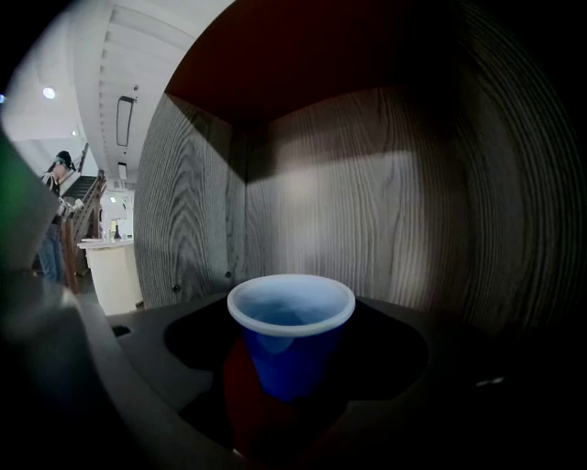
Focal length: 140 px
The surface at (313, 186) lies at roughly 143 mm from the camera.
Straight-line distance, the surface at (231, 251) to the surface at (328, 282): 141 mm.
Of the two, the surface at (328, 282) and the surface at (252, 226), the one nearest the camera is the surface at (328, 282).
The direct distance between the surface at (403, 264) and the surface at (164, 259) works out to 223 mm.
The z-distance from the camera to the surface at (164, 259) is 107 mm.
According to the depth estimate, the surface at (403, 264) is 101 mm from the camera.
